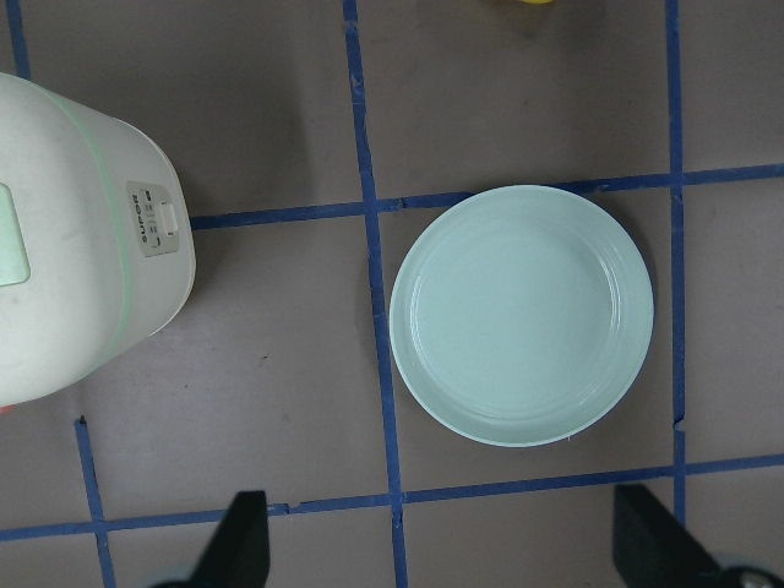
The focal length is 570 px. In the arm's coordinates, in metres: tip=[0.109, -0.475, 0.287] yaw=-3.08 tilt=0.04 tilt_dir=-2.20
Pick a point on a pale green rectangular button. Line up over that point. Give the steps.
Pale green rectangular button: pixel (15, 268)
Where the gripper would land: (402, 339)
Gap right in the image ≈ -0.179 m
Gap up in the image ≈ 0.066 m
Image right, in the arm's axes = (cos(yaw), sin(yaw)) = (cos(-3.08), sin(-3.08)) = (-0.998, -0.062)
Image up, in the arm's axes = (-sin(yaw), cos(yaw)) = (0.062, -0.998)
Move = gap right × image right + gap up × image up = -0.179 × (-0.998, -0.062) + 0.066 × (0.062, -0.998) = (0.183, -0.055) m
Goal = tip + move = (0.109, -0.475) + (0.183, -0.055) = (0.292, -0.530) m
Distance to move = √(0.183² + (-0.055)²) = 0.191 m
Lined up before moving (within 0.02 m)? 0.191 ≥ 0.02, so no
